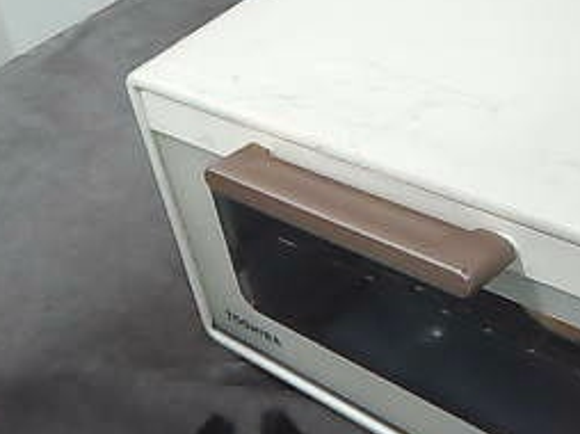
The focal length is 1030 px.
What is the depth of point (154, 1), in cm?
105.1
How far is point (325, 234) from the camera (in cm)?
40.9
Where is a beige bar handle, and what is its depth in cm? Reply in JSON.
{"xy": [455, 259], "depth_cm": 36.2}
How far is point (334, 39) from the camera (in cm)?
47.9
